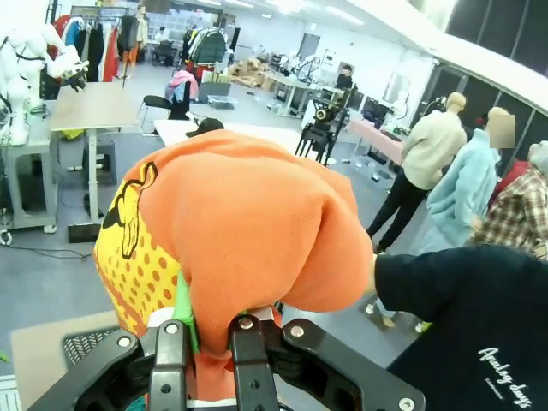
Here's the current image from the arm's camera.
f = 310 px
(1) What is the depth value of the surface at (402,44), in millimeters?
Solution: 5086 millimeters
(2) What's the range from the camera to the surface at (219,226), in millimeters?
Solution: 109 millimeters
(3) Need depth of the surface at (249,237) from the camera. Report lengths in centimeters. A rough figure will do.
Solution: 11 centimeters
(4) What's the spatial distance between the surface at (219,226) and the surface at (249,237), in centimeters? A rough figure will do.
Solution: 1 centimeter
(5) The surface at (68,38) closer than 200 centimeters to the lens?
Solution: no
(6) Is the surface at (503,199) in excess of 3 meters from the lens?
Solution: no
